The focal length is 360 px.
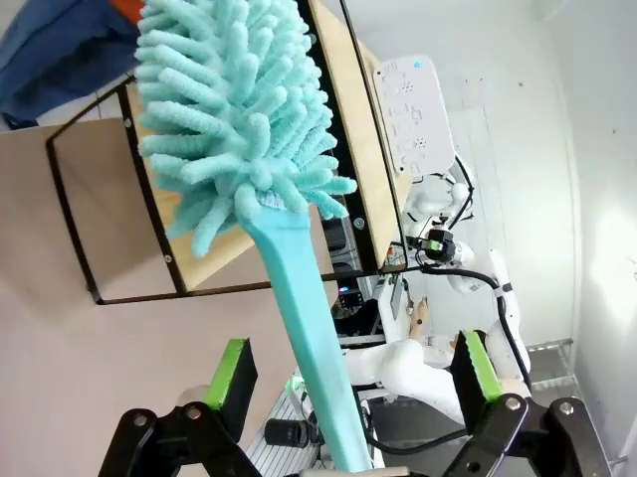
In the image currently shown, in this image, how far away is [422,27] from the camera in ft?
9.629

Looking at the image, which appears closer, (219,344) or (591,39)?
(219,344)

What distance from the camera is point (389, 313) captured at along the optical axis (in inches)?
94.31

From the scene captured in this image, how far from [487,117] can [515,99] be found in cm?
33.9

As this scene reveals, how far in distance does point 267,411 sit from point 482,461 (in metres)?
0.688

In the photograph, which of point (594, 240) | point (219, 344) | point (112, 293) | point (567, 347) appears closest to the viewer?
point (112, 293)

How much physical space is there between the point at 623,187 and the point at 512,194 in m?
1.290

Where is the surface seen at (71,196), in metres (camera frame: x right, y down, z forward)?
(-0.300, -0.058, 0.364)

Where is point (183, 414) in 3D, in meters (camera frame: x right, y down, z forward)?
(-0.042, 0.054, 0.099)

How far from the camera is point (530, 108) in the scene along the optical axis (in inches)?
112.02

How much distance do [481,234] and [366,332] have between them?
184.0 cm

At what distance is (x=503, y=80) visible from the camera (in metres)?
2.854

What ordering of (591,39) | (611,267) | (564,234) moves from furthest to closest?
(564,234)
(611,267)
(591,39)

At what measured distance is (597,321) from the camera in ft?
8.925

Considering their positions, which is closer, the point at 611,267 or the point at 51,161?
the point at 51,161

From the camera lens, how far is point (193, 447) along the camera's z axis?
90mm

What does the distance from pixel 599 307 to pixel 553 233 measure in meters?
0.907

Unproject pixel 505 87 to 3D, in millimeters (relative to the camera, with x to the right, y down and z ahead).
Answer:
(1757, -1469, 2873)

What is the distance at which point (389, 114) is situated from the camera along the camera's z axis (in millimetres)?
379

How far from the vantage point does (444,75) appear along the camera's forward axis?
306.4 cm

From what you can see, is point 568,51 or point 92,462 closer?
point 92,462

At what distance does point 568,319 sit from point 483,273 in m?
3.401

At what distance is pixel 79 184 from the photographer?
37.7 cm
